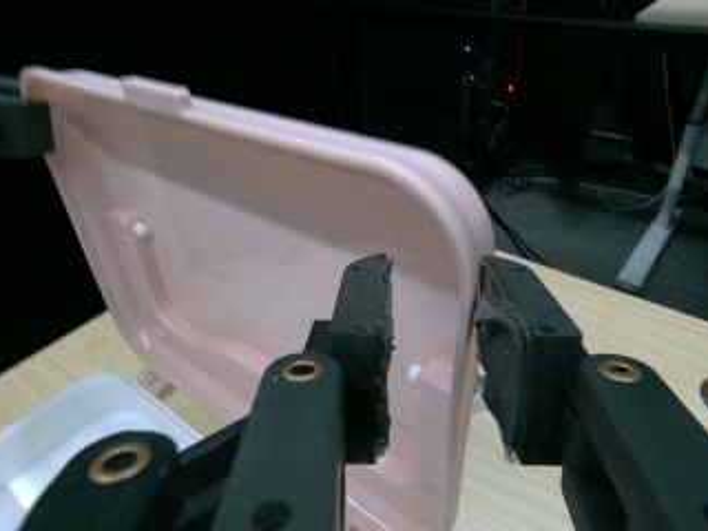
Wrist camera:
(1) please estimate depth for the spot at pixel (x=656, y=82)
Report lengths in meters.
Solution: Somewhere near 1.619 meters.
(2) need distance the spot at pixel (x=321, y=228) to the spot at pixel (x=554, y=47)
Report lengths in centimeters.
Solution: They're about 176.0 centimeters apart.
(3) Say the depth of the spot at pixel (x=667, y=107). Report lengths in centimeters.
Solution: Somewhere near 163.2 centimeters.
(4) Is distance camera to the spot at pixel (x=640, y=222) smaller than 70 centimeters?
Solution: Nope
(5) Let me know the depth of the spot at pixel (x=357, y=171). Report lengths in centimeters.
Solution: That's 12.9 centimeters.
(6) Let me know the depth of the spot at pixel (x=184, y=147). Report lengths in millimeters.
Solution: Estimated at 201 millimeters.
